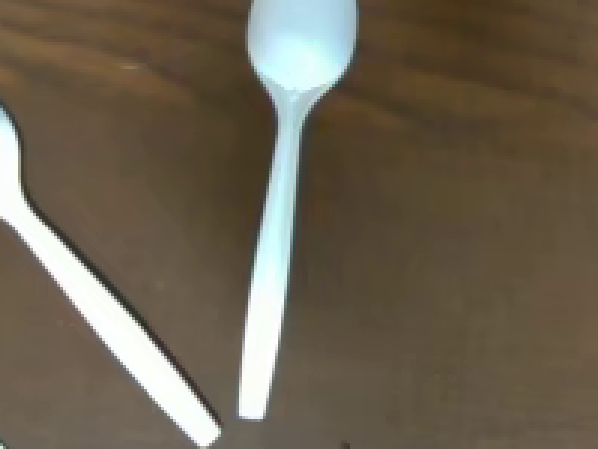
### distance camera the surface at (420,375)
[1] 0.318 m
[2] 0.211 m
[1]

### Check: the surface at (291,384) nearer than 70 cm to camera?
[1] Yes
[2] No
[1]

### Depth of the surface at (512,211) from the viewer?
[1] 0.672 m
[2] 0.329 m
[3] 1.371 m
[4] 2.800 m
[2]

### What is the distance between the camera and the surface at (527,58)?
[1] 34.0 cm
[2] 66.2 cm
[1]

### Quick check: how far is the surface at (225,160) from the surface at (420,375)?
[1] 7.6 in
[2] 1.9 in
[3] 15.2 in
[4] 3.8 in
[4]

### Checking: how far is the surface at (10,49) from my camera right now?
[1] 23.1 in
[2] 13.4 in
[2]

